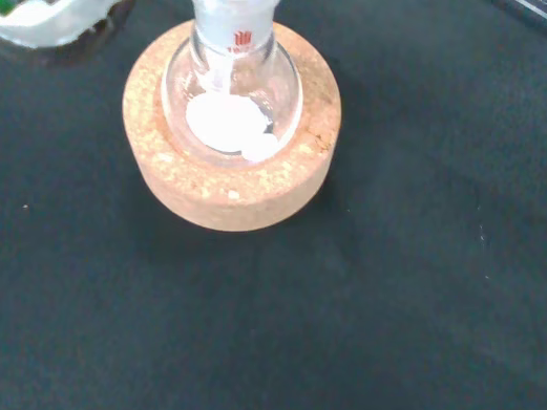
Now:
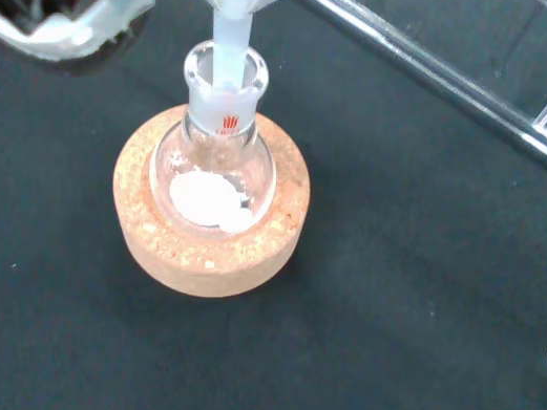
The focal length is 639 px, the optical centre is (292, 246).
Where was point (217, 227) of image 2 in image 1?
[240, 153]
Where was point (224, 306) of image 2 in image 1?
[252, 240]
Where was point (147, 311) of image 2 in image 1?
[170, 249]
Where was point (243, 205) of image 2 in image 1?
[267, 129]
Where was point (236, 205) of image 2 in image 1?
[261, 127]
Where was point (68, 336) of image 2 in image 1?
[89, 278]
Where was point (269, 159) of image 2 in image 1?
[294, 76]
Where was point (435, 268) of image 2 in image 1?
[483, 188]
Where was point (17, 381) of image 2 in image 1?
[38, 327]
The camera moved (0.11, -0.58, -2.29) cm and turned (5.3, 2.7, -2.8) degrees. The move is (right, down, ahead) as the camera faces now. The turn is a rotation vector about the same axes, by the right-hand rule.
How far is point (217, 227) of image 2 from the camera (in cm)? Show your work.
Same point in image 1: (240, 153)
Lens distortion: small
With the camera's turn undone = (240, 153) rotated by (-5.3, -2.7, 2.8) degrees = (213, 209)
Disparity in y = 209 - 227 = -18 px
Pixels from centre = 209 - 246 = -37 px
Depth = (focal length · move down - pixels from centre · move ahead) / disparity = (639 · (-0.58) - (-37) · (-2.29)) / (-18) = (-370.62 - 84.73) / (-18) = -455.35 / (-18) = 25.3 cm
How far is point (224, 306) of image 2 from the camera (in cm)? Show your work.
Same point in image 1: (252, 240)
Lens distortion: small
With the camera's turn undone = (252, 240) rotated by (-5.3, -2.7, 2.8) degrees = (220, 297)
Disparity in y = 297 - 306 = -9 px, too small to triangulate
Depth ≈ 26.8 cm
